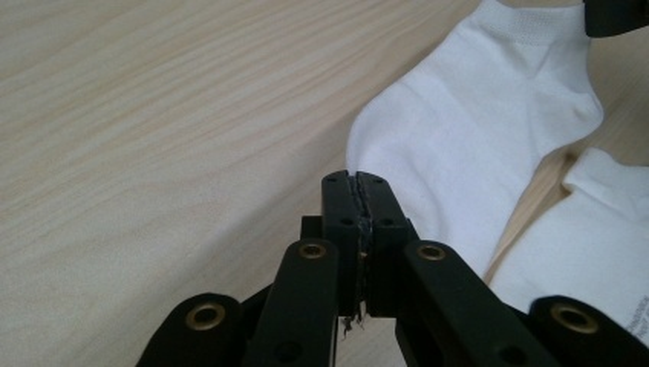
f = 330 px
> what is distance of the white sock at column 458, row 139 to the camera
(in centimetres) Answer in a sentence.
The depth is 15.4 cm.
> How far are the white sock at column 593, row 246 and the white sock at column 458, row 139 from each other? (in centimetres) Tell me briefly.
Best guess: 9.3 cm.
